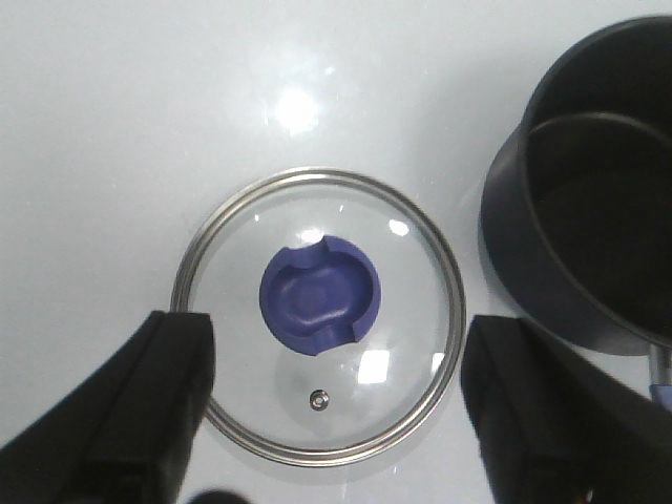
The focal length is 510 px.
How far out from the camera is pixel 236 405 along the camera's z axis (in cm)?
29.3

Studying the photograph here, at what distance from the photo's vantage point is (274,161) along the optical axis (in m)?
0.336

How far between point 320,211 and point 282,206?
24 mm

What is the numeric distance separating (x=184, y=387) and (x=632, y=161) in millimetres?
340

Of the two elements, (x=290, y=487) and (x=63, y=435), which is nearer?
(x=63, y=435)

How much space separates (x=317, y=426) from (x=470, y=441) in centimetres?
8.7

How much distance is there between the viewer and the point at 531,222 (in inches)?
9.45

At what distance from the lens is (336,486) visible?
284 millimetres

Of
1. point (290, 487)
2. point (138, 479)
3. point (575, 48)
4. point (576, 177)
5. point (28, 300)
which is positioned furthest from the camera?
point (576, 177)

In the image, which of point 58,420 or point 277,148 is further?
point 277,148

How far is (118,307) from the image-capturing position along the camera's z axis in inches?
12.09

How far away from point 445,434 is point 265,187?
0.598ft

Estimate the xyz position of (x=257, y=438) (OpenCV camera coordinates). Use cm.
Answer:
(-4.4, 11.6, 28.6)

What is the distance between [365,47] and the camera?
0.359 metres

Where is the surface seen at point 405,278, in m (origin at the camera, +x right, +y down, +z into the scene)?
(0.042, 0.031, 0.316)

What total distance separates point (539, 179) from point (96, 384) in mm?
308

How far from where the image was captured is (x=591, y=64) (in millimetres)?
279

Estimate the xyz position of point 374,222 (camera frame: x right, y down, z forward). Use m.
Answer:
(0.024, -0.004, 0.326)

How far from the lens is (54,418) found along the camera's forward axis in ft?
0.241

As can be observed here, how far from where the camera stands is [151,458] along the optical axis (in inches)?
2.74

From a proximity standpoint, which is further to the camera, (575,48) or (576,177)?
(576,177)

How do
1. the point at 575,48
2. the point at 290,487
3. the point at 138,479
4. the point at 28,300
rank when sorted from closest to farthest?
the point at 138,479
the point at 575,48
the point at 290,487
the point at 28,300

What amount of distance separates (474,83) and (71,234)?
27.9 centimetres
